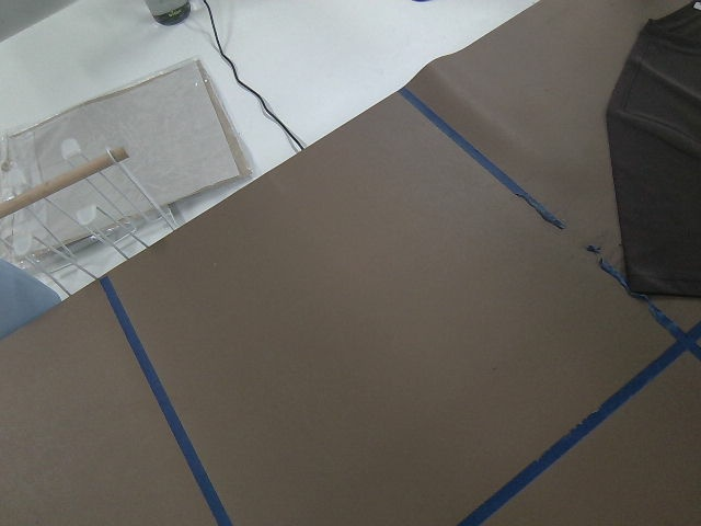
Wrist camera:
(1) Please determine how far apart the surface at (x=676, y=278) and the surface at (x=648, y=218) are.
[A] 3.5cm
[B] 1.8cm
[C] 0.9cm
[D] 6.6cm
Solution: D
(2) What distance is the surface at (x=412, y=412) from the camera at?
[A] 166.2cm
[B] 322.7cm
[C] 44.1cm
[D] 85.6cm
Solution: C
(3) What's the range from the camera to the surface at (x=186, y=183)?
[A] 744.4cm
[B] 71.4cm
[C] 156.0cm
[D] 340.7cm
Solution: B
